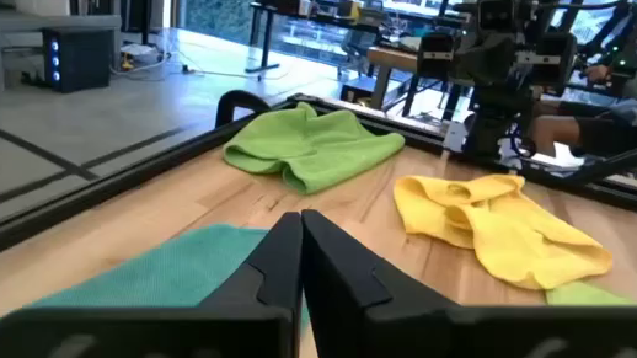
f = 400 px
Depth reading at the yellow towel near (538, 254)? (in centimeters)
43.5
Gripper-frame vertical error to the yellow towel? (in centimeters)
down 19.1
Give the horizontal offset in the image from the fingertips to the yellow towel. (in centimeters)
right 29.4
